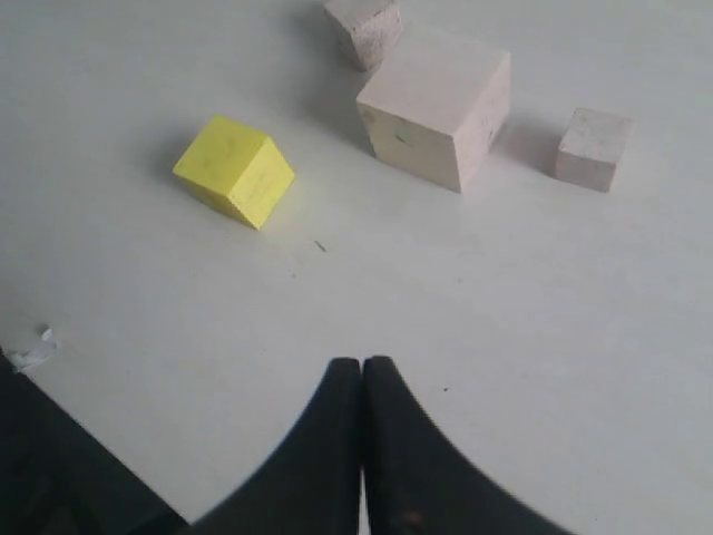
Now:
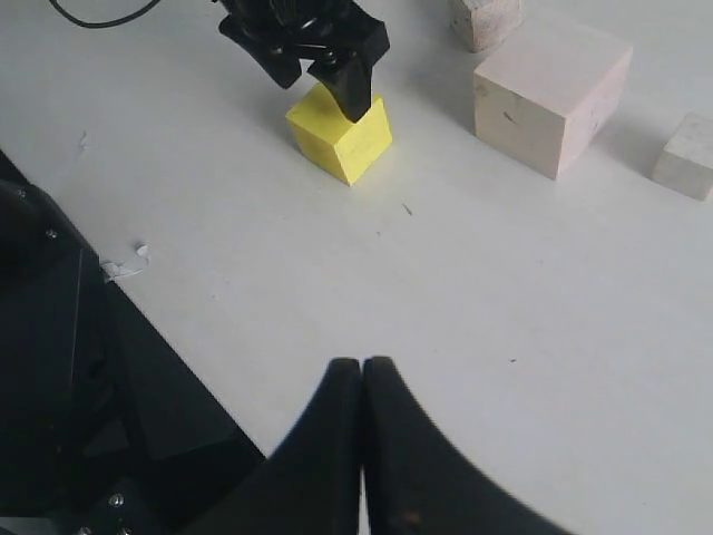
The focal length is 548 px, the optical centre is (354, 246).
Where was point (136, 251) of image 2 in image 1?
[40, 336]
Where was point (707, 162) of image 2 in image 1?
[601, 156]
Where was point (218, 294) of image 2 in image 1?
[134, 371]
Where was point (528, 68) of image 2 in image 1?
[410, 88]
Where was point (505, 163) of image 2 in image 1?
[409, 182]
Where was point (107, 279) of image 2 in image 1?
[15, 371]
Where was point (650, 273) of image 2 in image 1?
[565, 276]
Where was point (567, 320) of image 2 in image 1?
[492, 339]
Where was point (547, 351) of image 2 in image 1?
[477, 375]
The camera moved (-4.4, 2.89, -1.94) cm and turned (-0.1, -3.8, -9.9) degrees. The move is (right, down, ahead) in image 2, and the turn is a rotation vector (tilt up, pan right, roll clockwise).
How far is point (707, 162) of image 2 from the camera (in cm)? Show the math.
In image 1: (601, 156)
Lens distortion: small
With the camera's turn undone = (601, 156) rotated by (0.1, 3.8, 9.9) degrees = (659, 200)
Disparity in x = 659 - 707 = -48 px
Pixels from centre = 659 - 354 = 305 px
Depth = (focal length * move right - pixels from centre * move ahead) / disparity = (548 * (-4.4) - 305 * (-1.94)) / (-48) = (-2411.2 - (-591.7)) / (-48) = -1819.5 / (-48) = 37.9 cm
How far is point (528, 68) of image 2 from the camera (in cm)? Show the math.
In image 1: (410, 88)
Lens distortion: small
With the camera's turn undone = (410, 88) rotated by (0.1, 3.8, 9.9) degrees = (474, 101)
Disparity in x = 474 - 528 = -54 px
Pixels from centre = 474 - 354 = 120 px
Depth = (focal length * move right - pixels from centre * move ahead) / disparity = (548 * (-4.4) - 120 * (-1.94)) / (-54) = (-2411.2 - (-232.8)) / (-54) = -2178.4 / (-54) = 40.3 cm
